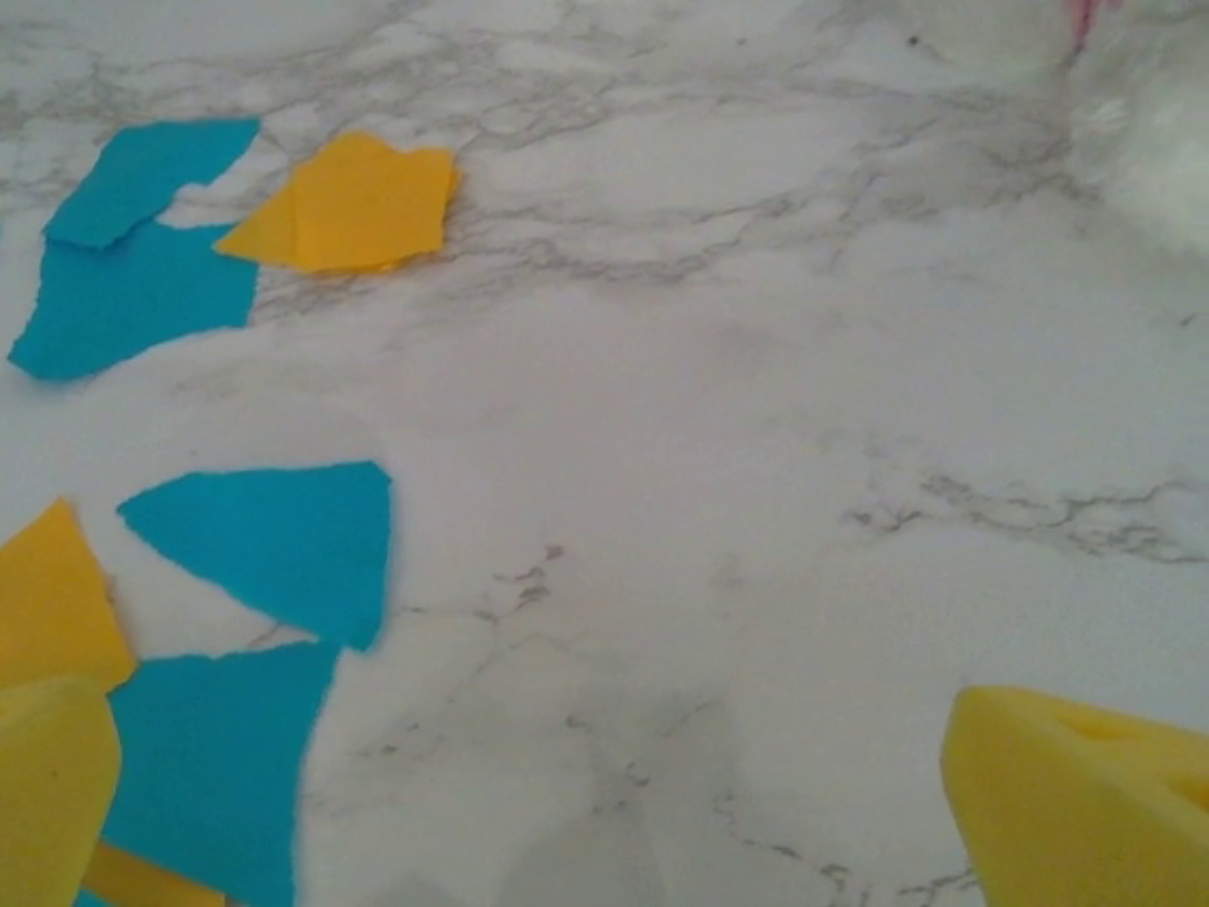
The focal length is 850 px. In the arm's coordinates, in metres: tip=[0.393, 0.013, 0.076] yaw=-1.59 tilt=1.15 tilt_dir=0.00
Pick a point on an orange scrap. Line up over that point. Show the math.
Orange scrap: pixel (347, 202)
Spot straight below the gripper: (547, 863)
Error right in the picture ≈ -0.057 m
Error up in the picture ≈ 0.178 m
Picture right, in the arm's axes = (cos(yaw), sin(yaw)) = (cos(-1.59), sin(-1.59)) = (-0.019, -1.000)
Picture up, in the arm's axes = (-sin(yaw), cos(yaw)) = (1.000, -0.019)
Move = error right × picture right + error up × picture up = -0.057 × (-0.019, -1.000) + 0.178 × (1.000, -0.019) = (0.179, 0.054) m
Target = tip + move = (0.393, 0.013) + (0.179, 0.054) = (0.572, 0.067) m
Distance to move = √(0.179² + 0.054²) = 0.187 m
Already lined up (within 0.02 m)? 0.187 ≥ 0.02, so no
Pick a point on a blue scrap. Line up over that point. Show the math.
Blue scrap: pixel (279, 542)
Spot straight below the gripper: (547, 863)
Error right in the picture ≈ -0.057 m
Error up in the picture ≈ 0.063 m
Picture right, in the arm's axes = (cos(yaw), sin(yaw)) = (cos(-1.59), sin(-1.59)) = (-0.019, -1.000)
Picture up, in the arm's axes = (-sin(yaw), cos(yaw)) = (1.000, -0.019)
Move = error right × picture right + error up × picture up = -0.057 × (-0.019, -1.000) + 0.063 × (1.000, -0.019) = (0.064, 0.056) m
Target = tip + move = (0.393, 0.013) + (0.064, 0.056) = (0.457, 0.069) m
Distance to move = √(0.064² + 0.056²) = 0.085 m
Already lined up (within 0.02 m)? 0.085 ≥ 0.02, so no
